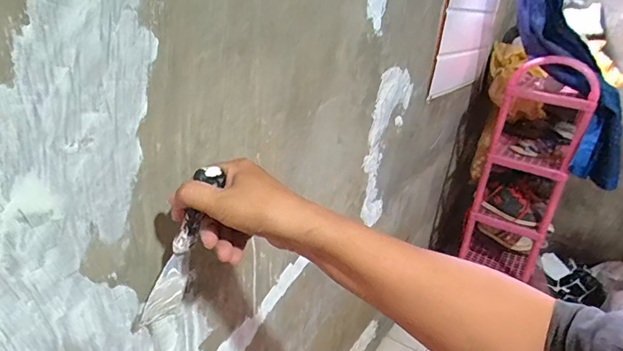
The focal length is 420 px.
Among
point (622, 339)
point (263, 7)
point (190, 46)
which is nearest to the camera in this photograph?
point (622, 339)

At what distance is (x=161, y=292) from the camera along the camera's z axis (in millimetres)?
438

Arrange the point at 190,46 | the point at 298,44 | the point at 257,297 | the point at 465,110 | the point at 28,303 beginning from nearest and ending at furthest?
the point at 28,303 < the point at 190,46 < the point at 298,44 < the point at 257,297 < the point at 465,110

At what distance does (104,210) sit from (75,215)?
0.025m

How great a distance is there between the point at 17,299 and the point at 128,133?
0.520 ft

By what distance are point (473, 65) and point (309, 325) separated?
892 millimetres

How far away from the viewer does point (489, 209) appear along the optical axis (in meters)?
1.318

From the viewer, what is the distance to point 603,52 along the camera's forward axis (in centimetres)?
134.1

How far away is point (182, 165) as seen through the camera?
435mm

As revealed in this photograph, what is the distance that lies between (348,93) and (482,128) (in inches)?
33.87

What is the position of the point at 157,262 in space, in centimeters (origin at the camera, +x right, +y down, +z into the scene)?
(-16.5, 9.3, 44.9)

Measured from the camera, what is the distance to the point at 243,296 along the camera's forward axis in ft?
2.008

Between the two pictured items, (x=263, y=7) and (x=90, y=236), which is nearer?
(x=90, y=236)

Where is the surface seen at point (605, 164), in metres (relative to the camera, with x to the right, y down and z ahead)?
(0.745, -0.028, 1.057)

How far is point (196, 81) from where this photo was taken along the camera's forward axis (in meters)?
0.423

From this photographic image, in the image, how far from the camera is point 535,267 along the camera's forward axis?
1.407 metres

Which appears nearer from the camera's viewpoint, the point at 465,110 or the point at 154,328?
the point at 154,328

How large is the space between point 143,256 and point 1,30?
24.0cm

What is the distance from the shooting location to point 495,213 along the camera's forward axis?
1306 mm

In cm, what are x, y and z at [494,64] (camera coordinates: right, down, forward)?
(62.8, -38.0, 142.9)

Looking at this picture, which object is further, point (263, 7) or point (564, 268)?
point (564, 268)

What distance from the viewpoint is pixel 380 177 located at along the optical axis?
0.929m

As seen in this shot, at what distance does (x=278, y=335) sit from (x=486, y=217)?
83.3 centimetres
